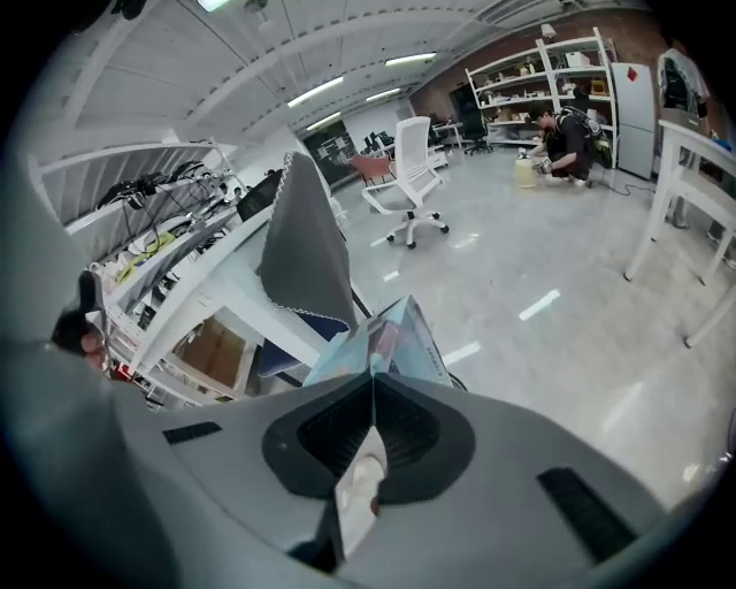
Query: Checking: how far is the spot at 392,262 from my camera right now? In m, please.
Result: about 1.332 m
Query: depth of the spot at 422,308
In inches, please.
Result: about 36.1 in
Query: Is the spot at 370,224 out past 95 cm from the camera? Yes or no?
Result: yes
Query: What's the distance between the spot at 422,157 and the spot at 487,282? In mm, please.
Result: about 976 mm
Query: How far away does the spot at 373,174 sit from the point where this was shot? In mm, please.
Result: about 3139 mm
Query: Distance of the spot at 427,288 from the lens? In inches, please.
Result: about 39.5 in
